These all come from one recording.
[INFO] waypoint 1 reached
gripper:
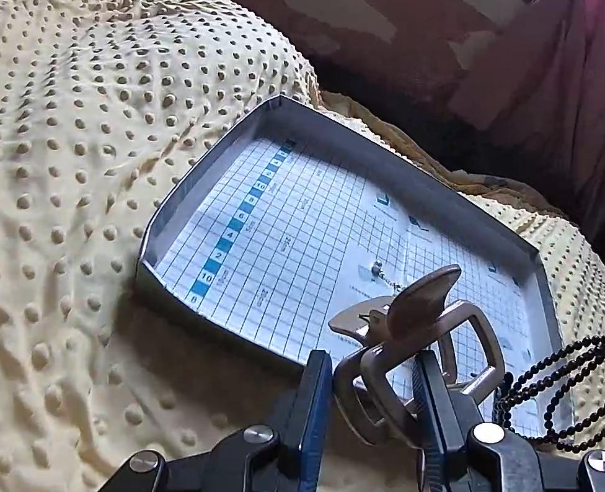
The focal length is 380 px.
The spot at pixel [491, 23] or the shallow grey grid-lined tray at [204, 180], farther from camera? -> the spot at pixel [491, 23]
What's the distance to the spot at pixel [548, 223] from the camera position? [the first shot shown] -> approx. 52.6 cm
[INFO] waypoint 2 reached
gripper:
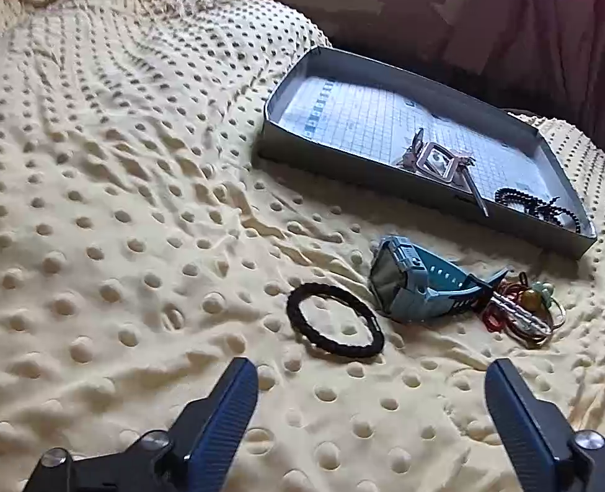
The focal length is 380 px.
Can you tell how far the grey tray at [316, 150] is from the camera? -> approx. 30.0 cm
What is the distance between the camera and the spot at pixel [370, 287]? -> approx. 23.8 cm
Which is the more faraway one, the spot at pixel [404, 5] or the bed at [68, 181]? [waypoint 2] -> the spot at pixel [404, 5]
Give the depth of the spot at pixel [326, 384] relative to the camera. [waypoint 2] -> approx. 16.0 cm
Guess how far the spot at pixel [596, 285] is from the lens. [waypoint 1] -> approx. 46.0 cm
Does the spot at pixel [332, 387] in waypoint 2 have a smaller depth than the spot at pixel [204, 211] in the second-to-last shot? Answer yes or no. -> yes
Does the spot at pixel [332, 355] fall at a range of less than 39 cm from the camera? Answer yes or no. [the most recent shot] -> yes
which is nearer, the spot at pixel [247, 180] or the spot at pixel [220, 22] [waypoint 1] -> the spot at pixel [247, 180]
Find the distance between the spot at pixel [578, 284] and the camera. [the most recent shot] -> approx. 28.9 cm
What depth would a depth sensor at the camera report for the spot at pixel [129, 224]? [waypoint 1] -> approx. 23.1 cm
